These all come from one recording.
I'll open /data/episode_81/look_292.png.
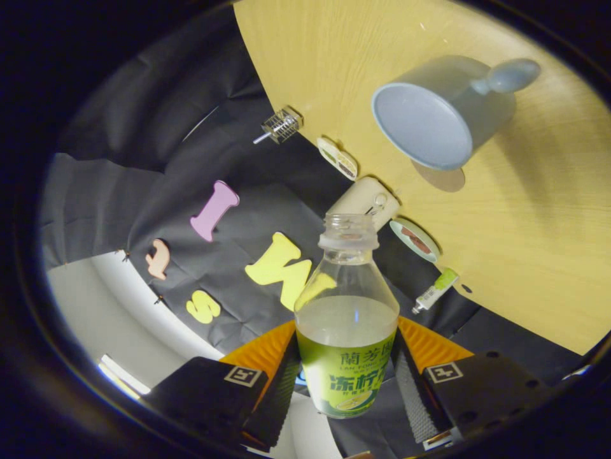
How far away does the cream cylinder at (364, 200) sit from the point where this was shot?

About 481 mm.

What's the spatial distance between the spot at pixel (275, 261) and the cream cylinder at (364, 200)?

About 498 mm.

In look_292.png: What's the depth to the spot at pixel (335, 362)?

About 89 mm.

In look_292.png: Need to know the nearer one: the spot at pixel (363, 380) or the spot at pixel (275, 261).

The spot at pixel (363, 380).

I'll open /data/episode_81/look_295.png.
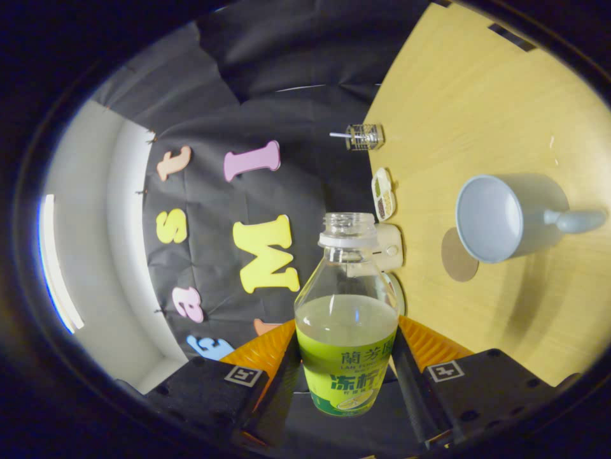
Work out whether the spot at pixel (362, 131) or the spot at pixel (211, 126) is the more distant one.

The spot at pixel (211, 126).

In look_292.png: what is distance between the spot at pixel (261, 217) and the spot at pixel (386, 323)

About 787 mm.

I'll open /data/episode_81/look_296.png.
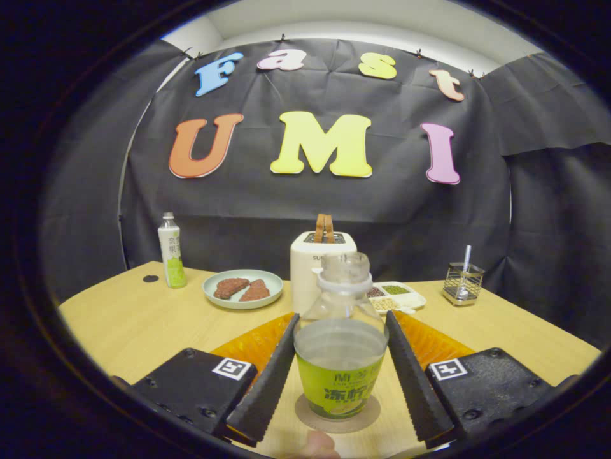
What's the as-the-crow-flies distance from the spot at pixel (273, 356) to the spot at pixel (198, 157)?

About 776 mm.

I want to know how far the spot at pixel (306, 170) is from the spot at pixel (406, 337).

About 626 mm.

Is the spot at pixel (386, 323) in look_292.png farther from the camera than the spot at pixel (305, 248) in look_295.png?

No.

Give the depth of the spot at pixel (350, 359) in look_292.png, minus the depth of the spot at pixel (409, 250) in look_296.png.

-544 mm.

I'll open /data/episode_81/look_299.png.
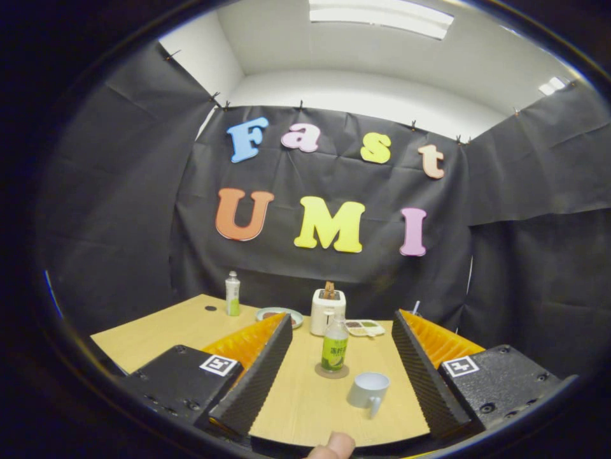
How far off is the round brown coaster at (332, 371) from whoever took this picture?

About 429 mm.

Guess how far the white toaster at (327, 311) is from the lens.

About 673 mm.

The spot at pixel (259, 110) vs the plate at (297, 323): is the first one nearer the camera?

No.

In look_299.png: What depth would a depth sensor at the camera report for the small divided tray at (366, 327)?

About 725 mm.

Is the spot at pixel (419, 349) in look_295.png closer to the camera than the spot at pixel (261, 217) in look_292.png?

Yes.

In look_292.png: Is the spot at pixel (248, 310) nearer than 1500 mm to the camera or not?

Yes.

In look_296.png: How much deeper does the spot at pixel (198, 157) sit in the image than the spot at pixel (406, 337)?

About 551 mm.

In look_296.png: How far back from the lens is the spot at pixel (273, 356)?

About 86 mm.

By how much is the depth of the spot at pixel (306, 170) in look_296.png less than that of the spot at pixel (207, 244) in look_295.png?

267 mm.

